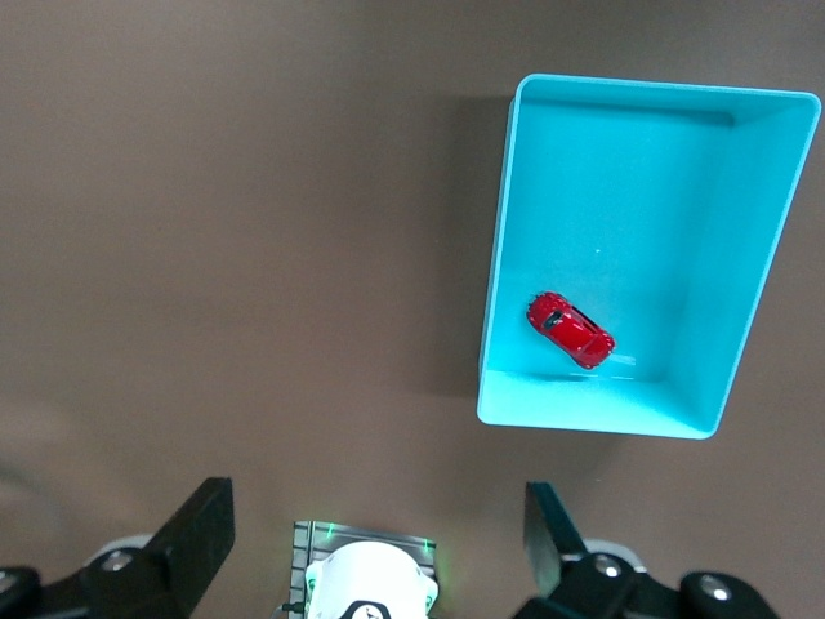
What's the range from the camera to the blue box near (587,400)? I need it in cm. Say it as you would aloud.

Fifty-three centimetres

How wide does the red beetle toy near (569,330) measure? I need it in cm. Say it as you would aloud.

Four centimetres

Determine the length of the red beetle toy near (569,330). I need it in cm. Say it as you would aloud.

Ten centimetres

